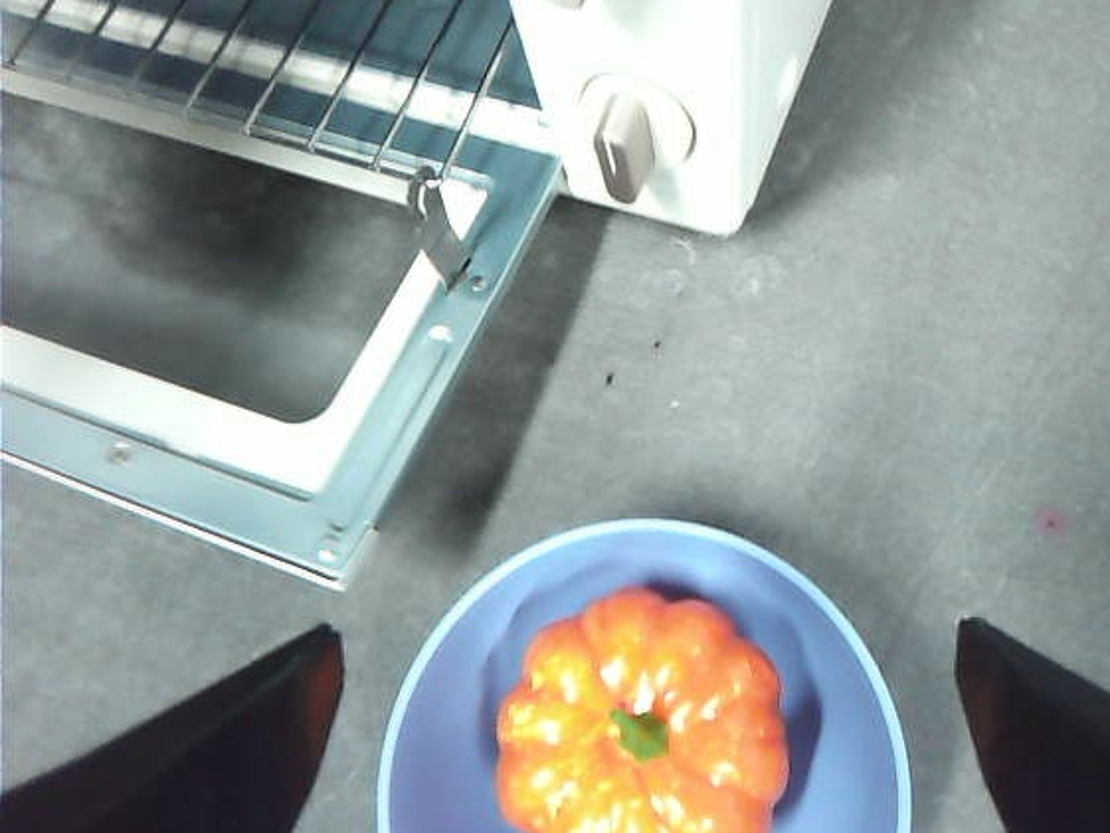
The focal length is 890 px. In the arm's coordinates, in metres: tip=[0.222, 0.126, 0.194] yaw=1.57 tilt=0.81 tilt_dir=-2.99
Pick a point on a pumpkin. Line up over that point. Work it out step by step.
Pumpkin: pixel (638, 766)
Spot straight below the gripper: (718, 736)
Gap right in the image ≈ -0.021 m
Gap up in the image ≈ -0.007 m
Image right, in the arm's axes = (cos(yaw), sin(yaw)) = (cos(1.57), sin(1.57)) = (0.001, 1.000)
Image up, in the arm's axes = (-sin(yaw), cos(yaw)) = (-1.000, 0.001)
Move = gap right × image right + gap up × image up = -0.021 × (0.001, 1.000) + (-0.007) × (-1.000, 0.001) = (0.007, -0.021) m
Target = tip + move = (0.222, 0.126) + (0.007, -0.021) = (0.229, 0.105) m
Distance to move = √(0.007² + (-0.021)²) = 0.022 m
Lined up before moving (within 0.02 m)? 0.022 ≥ 0.02, so no
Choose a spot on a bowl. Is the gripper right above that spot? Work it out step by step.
Bowl: pixel (832, 657)
Spot straight below the gripper: (718, 736)
Gap right in the image ≈ 0.030 m
Gap up in the image ≈ 0.022 m
Image right, in the arm's axes = (cos(yaw), sin(yaw)) = (cos(1.57), sin(1.57)) = (0.001, 1.000)
Image up, in the arm's axes = (-sin(yaw), cos(yaw)) = (-1.000, 0.001)
Move = gap right × image right + gap up × image up = 0.030 × (0.001, 1.000) + 0.022 × (-1.000, 0.001) = (-0.022, 0.030) m
Target = tip + move = (0.222, 0.126) + (-0.022, 0.030) = (0.200, 0.156) m
Distance to move = √((-0.022)² + 0.030²) = 0.037 m
Lined up (within 0.02 m)? 0.037 ≥ 0.02, so no
